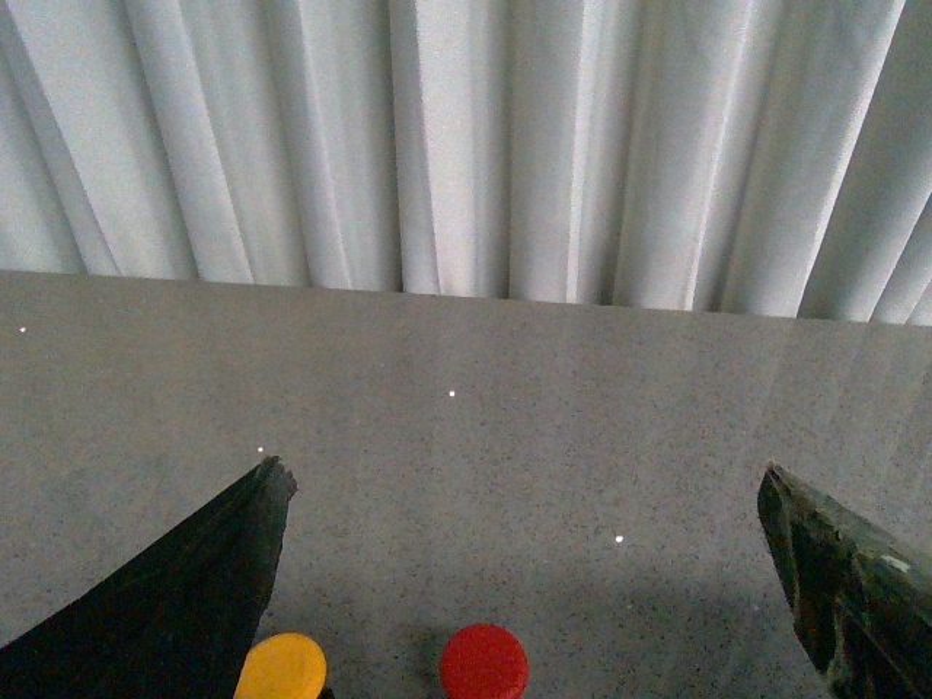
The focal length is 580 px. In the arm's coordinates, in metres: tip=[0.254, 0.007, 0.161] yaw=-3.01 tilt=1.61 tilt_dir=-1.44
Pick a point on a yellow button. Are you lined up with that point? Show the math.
Yellow button: pixel (281, 666)
Going straight down, the gripper lands: below the image
Gap right in the image: about -0.083 m
Gap up in the image: about 0.075 m
Image right, in the arm's axes = (cos(yaw), sin(yaw)) = (cos(-3.01), sin(-3.01)) = (-0.991, -0.131)
Image up, in the arm's axes = (-sin(yaw), cos(yaw)) = (0.131, -0.991)
Move = gap right * image right + gap up * image up = -0.083 * (-0.991, -0.131) + 0.075 * (0.131, -0.991) = (0.092, -0.063) m
Target = tip + move = (0.254, 0.007) + (0.092, -0.063) = (0.346, -0.056) m
Length of the move = sqrt(0.092^2 + (-0.063)^2) = 0.112 m
Lined up (within 0.02 m)? 0.112 >= 0.02, so no
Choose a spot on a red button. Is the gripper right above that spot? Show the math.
Red button: pixel (482, 663)
Going straight down, the gripper lands: below the image
Gap right in the image: about 0.002 m
Gap up in the image: about 0.074 m
Image right, in the arm's axes = (cos(yaw), sin(yaw)) = (cos(-3.01), sin(-3.01)) = (-0.991, -0.131)
Image up, in the arm's axes = (-sin(yaw), cos(yaw)) = (0.131, -0.991)
Move = gap right * image right + gap up * image up = 0.002 * (-0.991, -0.131) + 0.074 * (0.131, -0.991) = (0.008, -0.074) m
Target = tip + move = (0.254, 0.007) + (0.008, -0.074) = (0.262, -0.067) m
Length of the move = sqrt(0.008^2 + (-0.074)^2) = 0.074 m
Lined up (within 0.02 m)? 0.074 >= 0.02, so no
